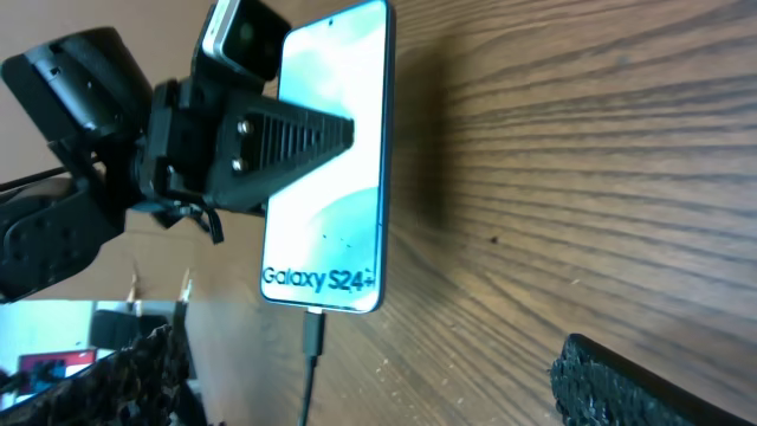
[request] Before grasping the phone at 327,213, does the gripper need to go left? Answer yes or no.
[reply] yes
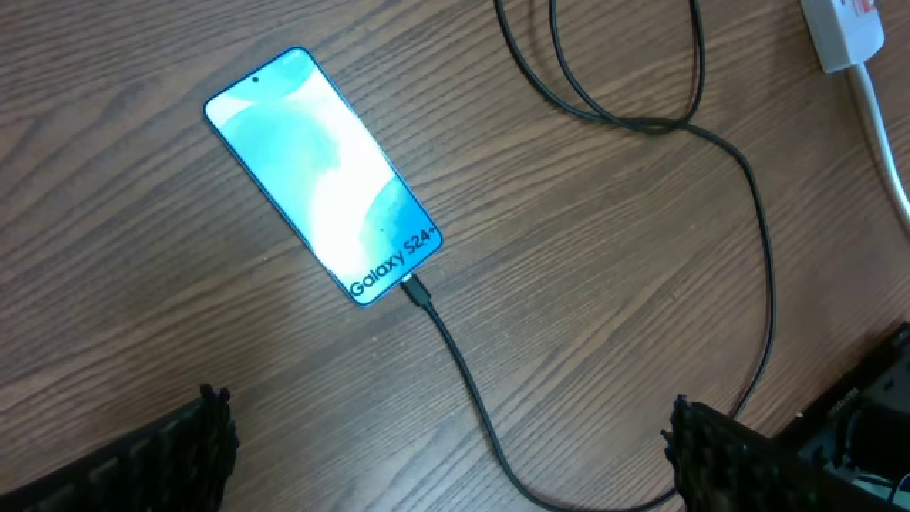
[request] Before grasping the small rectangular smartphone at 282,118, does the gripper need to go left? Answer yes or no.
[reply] yes
